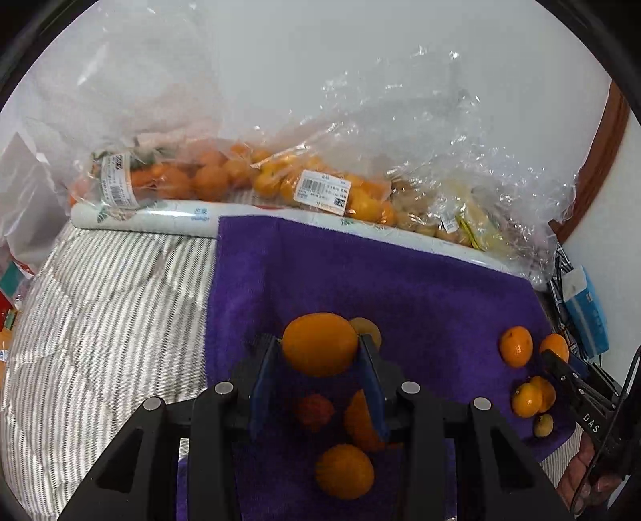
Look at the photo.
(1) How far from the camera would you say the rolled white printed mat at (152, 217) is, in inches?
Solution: ~7.2 in
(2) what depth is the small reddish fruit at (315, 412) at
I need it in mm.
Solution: ~117 mm
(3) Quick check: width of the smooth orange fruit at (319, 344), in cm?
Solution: ~3.5 cm
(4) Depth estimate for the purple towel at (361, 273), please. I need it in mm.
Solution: ~199 mm
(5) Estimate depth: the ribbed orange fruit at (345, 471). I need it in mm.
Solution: ~93 mm
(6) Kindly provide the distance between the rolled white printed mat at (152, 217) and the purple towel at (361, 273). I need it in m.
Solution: ~0.192 m
